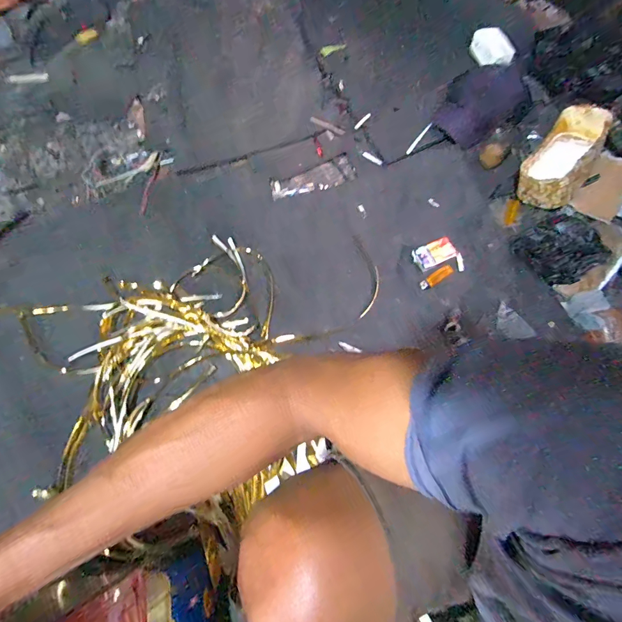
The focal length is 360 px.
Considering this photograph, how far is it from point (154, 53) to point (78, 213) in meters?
0.524

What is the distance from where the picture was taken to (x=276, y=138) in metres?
0.955

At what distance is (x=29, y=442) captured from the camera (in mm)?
819

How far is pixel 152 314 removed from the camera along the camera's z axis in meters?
0.750

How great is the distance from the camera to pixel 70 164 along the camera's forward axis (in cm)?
94.2

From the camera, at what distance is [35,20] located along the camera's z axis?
3.631 ft

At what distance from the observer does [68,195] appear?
0.908m

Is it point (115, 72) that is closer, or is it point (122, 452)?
point (122, 452)

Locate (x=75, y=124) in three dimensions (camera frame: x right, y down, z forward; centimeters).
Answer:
(-66.2, -52.5, 99.1)

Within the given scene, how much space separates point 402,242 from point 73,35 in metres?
1.198

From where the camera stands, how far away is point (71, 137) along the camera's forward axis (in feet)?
3.194

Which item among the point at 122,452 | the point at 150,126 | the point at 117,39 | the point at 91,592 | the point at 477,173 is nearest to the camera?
the point at 122,452

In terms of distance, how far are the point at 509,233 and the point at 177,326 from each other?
767 mm

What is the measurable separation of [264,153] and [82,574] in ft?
2.846

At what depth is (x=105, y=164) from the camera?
0.928 metres

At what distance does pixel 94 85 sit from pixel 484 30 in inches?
42.81

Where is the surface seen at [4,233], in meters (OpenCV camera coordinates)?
(-0.752, -0.192, 0.876)

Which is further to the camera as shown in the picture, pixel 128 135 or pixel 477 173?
pixel 128 135

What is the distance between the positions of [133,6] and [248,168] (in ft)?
2.402

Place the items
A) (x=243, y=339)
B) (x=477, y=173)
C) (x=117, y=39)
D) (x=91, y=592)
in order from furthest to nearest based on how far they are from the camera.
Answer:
(x=117, y=39)
(x=477, y=173)
(x=243, y=339)
(x=91, y=592)

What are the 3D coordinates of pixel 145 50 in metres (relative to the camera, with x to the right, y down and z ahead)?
(-0.483, -0.760, 1.022)

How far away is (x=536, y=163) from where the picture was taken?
2.639 ft
